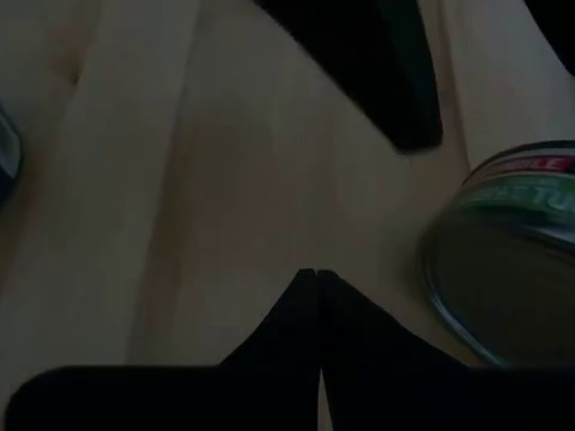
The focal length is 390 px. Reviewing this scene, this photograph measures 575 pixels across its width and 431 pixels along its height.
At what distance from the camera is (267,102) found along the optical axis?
0.604 ft

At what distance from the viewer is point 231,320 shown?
14.1cm

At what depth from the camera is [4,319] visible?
13.0 cm

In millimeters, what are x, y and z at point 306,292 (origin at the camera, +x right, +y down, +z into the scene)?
(4, 17, 87)

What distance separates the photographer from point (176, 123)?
172mm

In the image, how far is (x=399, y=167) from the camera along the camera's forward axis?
0.591ft

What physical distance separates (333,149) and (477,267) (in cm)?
8.8

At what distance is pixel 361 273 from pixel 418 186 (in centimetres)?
5.2

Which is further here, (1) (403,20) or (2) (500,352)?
(2) (500,352)

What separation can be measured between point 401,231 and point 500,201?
6.9 centimetres

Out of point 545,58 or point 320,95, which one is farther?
point 545,58

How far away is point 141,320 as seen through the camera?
13.6 cm

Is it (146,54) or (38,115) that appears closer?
(38,115)

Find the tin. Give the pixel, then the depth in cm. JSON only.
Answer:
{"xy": [566, 241], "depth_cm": 8.6}

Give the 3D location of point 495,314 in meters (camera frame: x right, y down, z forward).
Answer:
(0.063, 0.030, 0.118)

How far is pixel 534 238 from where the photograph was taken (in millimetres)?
91

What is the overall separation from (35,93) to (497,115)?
0.223 meters

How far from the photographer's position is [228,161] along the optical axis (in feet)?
0.552
